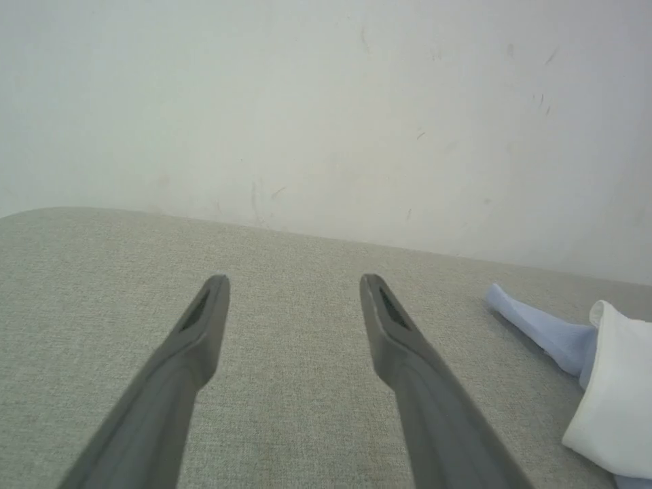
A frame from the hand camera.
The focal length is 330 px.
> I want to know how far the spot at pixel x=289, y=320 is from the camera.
Approximately 0.264 meters
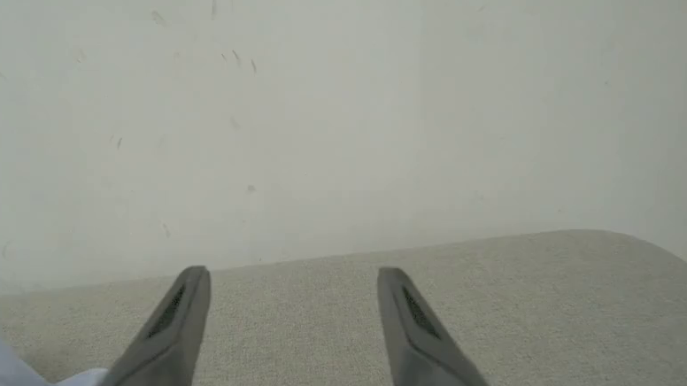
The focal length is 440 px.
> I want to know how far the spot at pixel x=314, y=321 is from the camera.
Approximately 0.354 meters
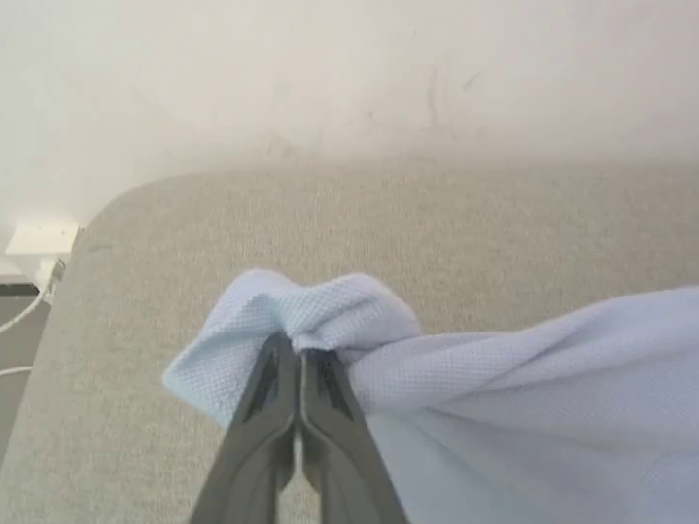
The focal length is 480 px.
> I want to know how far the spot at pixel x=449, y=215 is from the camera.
Approximately 0.361 meters
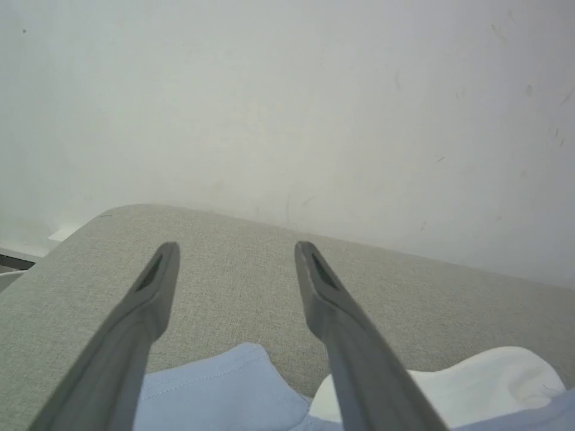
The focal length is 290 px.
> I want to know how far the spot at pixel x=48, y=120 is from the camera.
Approximately 0.522 meters
